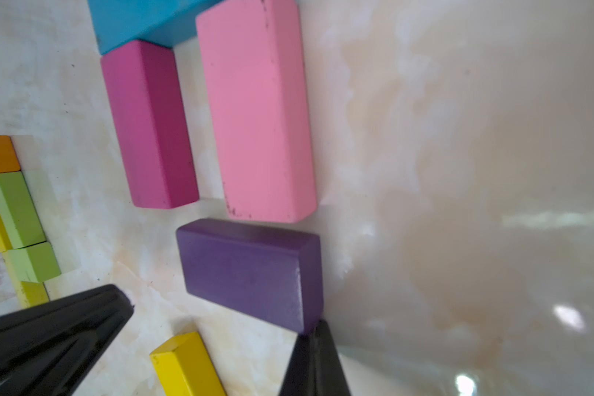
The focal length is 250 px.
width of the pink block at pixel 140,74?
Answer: approx. 31 mm
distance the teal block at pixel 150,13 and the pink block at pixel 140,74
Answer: approx. 20 mm
